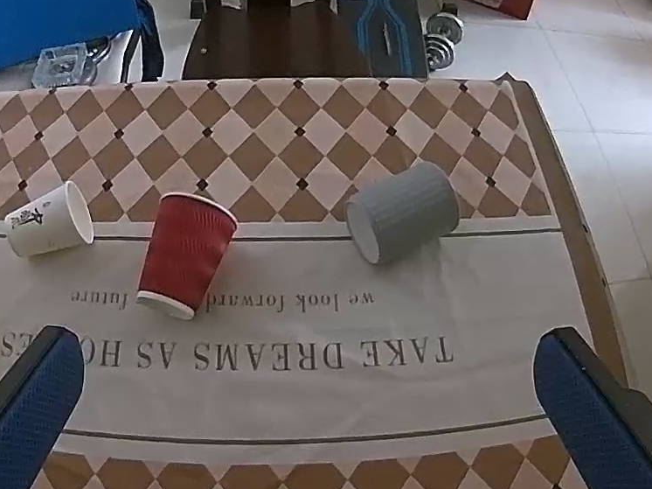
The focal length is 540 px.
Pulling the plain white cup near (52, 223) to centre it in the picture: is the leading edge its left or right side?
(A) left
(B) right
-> (B) right
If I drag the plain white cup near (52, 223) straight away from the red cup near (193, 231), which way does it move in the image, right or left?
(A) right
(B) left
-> (B) left
